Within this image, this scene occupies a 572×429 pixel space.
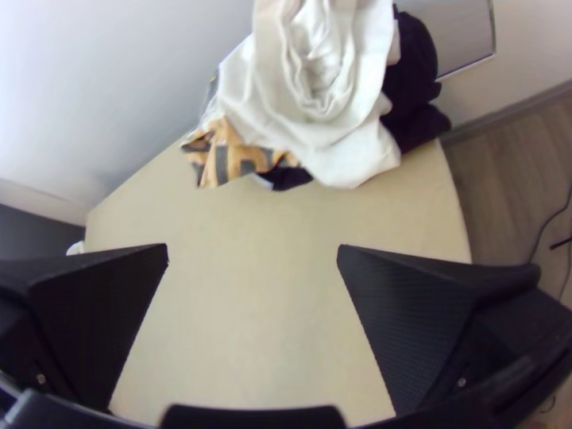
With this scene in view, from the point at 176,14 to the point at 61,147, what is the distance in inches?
26.79

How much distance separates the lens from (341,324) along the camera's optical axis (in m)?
0.275

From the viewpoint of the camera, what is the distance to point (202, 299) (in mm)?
408

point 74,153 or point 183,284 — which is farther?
point 74,153

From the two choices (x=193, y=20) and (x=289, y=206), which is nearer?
(x=289, y=206)

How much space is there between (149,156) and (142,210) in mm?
325

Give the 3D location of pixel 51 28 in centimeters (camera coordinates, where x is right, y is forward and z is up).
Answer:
(-45.7, 28.5, 35.6)

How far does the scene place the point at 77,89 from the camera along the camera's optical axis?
1.546ft

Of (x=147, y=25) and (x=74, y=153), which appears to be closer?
(x=147, y=25)

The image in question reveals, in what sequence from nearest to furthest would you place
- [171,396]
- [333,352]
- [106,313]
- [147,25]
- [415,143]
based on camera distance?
[106,313] → [415,143] → [333,352] → [147,25] → [171,396]

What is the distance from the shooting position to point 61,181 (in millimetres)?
922

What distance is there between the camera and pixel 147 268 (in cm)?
8.5

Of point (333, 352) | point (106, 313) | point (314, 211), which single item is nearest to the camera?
point (106, 313)

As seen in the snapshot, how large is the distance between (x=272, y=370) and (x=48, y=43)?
72.3cm

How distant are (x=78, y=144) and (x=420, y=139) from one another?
3.126ft

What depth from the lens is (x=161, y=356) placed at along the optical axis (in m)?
0.449

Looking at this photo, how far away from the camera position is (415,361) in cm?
6.1

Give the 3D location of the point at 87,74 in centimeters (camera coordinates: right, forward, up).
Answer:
(-44.8, 43.8, 31.1)

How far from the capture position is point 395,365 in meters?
0.071

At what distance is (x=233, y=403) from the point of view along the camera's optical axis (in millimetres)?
331

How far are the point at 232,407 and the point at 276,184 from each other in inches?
13.30

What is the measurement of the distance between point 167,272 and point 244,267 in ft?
0.673

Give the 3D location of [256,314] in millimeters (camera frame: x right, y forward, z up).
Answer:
(-36, 342, -132)
